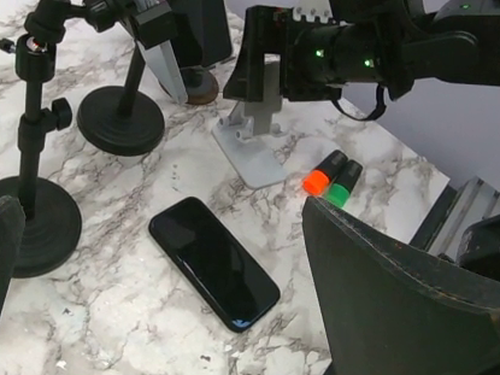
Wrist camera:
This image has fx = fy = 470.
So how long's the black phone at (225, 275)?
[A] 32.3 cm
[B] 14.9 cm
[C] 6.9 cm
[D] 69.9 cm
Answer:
[B] 14.9 cm
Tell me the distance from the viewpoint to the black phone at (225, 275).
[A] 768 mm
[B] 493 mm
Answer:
[B] 493 mm
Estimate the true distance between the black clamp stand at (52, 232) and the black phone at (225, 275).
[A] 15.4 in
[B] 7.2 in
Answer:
[B] 7.2 in
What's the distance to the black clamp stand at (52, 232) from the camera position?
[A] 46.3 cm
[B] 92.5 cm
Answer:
[A] 46.3 cm
